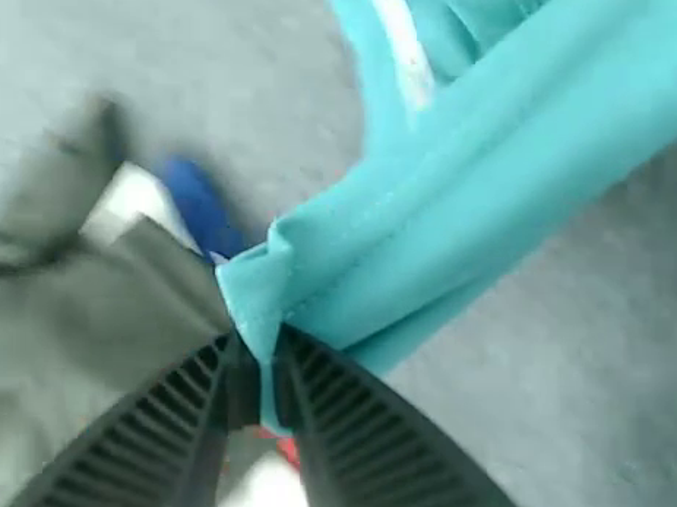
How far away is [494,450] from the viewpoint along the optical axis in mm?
267

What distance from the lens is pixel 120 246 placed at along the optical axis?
266 millimetres

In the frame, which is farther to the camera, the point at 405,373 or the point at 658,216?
the point at 405,373

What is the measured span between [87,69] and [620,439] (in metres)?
0.309

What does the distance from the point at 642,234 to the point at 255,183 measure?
0.165 meters

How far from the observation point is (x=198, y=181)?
0.293m

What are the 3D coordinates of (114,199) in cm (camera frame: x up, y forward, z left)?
(2.5, 30.0, 10.4)

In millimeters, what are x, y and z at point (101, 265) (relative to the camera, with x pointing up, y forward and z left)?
(-5, 261, 95)

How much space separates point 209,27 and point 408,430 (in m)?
0.272

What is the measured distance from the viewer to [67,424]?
245mm

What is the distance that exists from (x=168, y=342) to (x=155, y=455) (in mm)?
158

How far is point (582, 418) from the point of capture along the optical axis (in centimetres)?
25.5

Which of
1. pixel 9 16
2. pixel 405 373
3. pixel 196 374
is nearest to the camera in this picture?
pixel 196 374

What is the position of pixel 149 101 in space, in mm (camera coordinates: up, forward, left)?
(79, 334, 98)

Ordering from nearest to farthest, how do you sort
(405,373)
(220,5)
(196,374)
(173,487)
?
(173,487), (196,374), (405,373), (220,5)

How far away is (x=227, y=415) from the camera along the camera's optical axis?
117 mm

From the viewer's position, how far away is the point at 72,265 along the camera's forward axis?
0.269 meters

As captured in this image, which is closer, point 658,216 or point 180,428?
point 180,428

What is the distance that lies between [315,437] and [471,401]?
18.2 centimetres

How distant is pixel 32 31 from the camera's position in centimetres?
36.6

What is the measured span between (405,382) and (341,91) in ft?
0.428

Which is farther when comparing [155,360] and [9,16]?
[9,16]

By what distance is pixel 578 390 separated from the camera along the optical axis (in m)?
0.256
